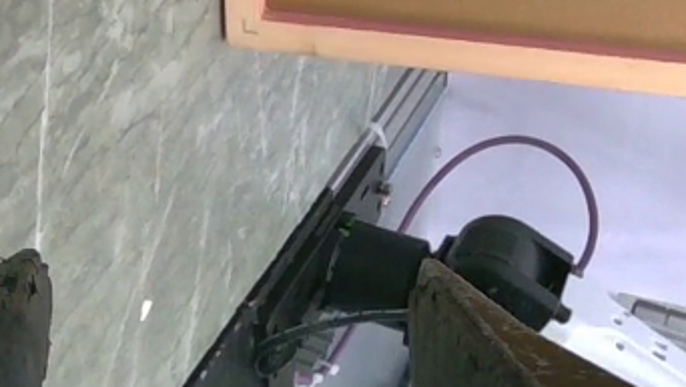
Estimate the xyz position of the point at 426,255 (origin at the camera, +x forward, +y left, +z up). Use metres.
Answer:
(0.568, -0.052, -0.040)

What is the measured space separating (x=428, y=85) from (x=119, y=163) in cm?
48.1

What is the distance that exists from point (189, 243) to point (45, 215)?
4.59 inches

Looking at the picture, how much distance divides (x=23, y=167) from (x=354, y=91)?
0.333 m

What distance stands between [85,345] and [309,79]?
0.216 meters

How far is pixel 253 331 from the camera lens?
0.507m

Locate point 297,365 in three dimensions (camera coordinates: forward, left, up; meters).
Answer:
(0.601, 0.033, -0.119)

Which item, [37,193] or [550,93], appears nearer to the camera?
[37,193]

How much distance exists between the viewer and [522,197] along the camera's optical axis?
2.849 ft

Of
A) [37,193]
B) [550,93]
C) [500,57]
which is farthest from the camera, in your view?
[550,93]

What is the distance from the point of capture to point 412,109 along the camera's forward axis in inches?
28.61

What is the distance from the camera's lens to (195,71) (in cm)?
36.0

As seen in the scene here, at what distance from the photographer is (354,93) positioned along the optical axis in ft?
1.903

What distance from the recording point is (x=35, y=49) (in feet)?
0.851

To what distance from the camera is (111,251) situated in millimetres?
335

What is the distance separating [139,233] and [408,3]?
0.480 feet

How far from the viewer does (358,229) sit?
0.580 m

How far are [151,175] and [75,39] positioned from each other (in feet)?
0.277

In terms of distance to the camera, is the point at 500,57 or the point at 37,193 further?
the point at 500,57

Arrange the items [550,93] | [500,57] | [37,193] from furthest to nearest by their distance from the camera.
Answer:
[550,93], [500,57], [37,193]

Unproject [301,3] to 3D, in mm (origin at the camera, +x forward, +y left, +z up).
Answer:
(366, 18, 81)

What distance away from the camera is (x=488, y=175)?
86.8 centimetres
